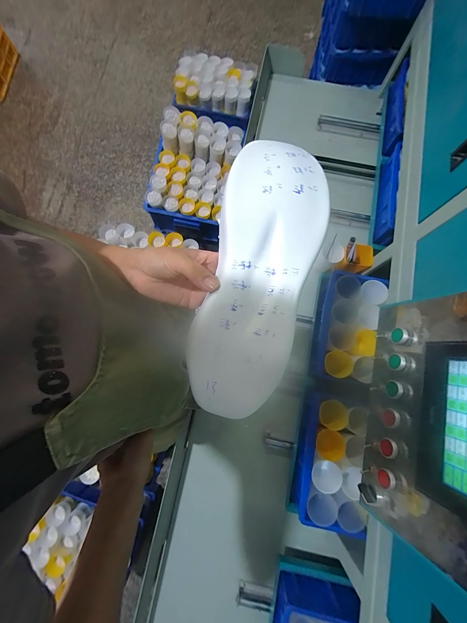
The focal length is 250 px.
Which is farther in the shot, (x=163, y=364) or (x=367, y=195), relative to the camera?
(x=367, y=195)

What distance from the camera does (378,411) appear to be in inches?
16.51

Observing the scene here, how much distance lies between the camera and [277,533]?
25.42 inches

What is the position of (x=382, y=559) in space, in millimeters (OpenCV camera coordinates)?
(282, 468, 468)

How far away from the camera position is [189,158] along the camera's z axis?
969 millimetres

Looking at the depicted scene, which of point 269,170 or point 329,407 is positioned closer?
point 269,170

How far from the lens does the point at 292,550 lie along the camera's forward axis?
63.0 centimetres

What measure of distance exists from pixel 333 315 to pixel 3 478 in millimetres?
598

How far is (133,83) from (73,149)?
0.562m

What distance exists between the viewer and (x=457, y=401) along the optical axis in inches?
12.19

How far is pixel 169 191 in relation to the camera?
96.3 cm

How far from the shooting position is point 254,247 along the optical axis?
263 mm

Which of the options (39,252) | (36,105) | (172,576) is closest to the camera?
(39,252)

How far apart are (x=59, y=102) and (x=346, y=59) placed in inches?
60.73

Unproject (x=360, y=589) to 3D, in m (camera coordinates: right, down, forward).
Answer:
(0.247, 0.539, 0.482)

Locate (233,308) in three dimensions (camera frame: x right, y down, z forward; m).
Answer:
(0.000, -0.003, 0.246)

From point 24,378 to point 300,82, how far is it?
116.8 cm

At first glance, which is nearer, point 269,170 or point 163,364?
point 269,170

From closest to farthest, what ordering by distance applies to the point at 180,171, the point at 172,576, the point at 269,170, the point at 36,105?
1. the point at 269,170
2. the point at 172,576
3. the point at 180,171
4. the point at 36,105

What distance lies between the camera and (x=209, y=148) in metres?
0.942

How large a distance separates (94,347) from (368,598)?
66.4cm

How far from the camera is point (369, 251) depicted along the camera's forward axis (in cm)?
68.3

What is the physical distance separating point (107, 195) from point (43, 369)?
149.2 centimetres
